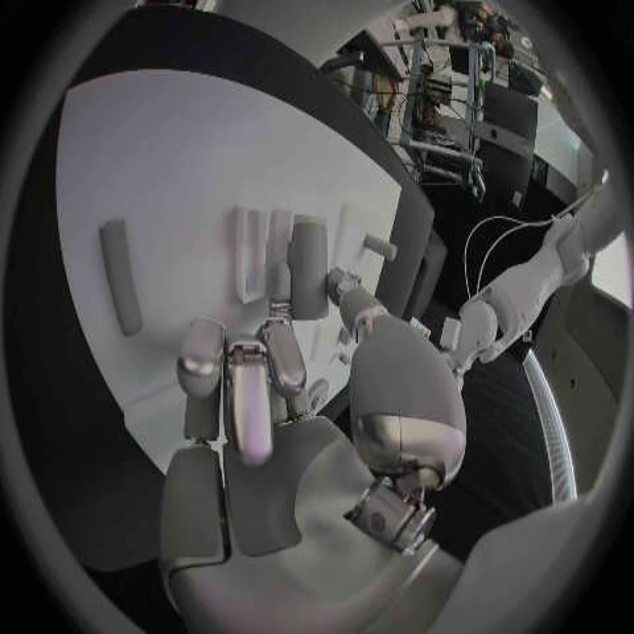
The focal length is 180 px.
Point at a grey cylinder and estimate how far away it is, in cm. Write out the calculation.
Location: (309, 245)
Edge pixels: (291, 268), (326, 267)
Apparent span = sqrt((326 - 291)^2 + (268 - 267)^2) = 35 px
Physical span ≈ 2.6 cm
Depth = focal length * physical span / apparent span = 180 * 2.6 / 35 = 13.4 cm
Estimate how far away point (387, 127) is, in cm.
105.7
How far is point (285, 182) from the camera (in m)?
0.119
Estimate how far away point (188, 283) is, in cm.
9.8
